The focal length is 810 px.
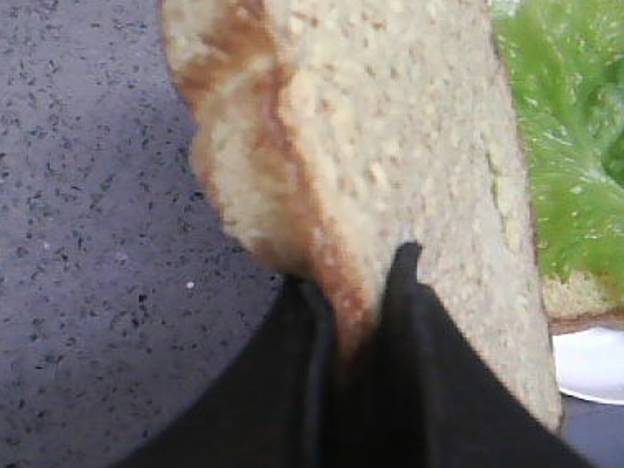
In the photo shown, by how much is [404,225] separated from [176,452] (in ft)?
0.20

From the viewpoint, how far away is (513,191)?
0.17 m

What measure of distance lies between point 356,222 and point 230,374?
31 mm

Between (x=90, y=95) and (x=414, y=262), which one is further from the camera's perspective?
(x=90, y=95)

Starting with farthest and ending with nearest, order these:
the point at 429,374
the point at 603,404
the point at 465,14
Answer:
the point at 603,404
the point at 465,14
the point at 429,374

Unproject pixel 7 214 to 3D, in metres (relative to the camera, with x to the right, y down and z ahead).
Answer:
(-0.097, -0.007, 0.269)

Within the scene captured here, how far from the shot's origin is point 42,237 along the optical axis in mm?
270

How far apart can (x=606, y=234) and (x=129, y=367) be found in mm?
177

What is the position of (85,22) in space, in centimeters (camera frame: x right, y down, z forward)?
(-8.4, -7.8, 30.1)

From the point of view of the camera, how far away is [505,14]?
12.79 inches

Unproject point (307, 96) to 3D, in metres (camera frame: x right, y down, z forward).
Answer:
(-0.001, -0.018, 0.107)

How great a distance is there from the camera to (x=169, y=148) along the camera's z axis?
295mm

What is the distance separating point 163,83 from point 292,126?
210 mm

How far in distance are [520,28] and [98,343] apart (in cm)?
19.6

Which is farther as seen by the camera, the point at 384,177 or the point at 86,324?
the point at 86,324

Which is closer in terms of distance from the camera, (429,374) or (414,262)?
(429,374)

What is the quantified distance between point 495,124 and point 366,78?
52 millimetres

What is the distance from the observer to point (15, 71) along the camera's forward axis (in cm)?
28.5

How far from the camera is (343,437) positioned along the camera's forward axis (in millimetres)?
112

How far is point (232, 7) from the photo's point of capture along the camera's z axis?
0.10 metres

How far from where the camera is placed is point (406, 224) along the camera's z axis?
0.413 ft

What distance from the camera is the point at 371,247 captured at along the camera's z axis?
0.381 feet

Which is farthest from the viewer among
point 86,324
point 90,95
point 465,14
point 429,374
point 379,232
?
point 90,95
